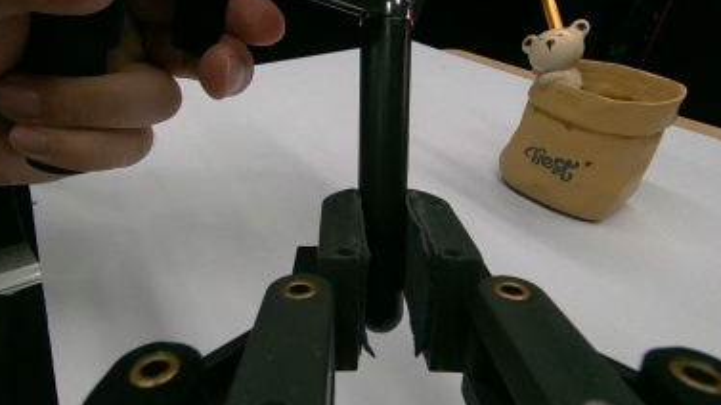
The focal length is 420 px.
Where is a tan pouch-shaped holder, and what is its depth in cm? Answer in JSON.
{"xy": [578, 151], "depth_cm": 23.4}
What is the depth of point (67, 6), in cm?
11.3
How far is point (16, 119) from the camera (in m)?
0.136
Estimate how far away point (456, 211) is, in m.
0.259
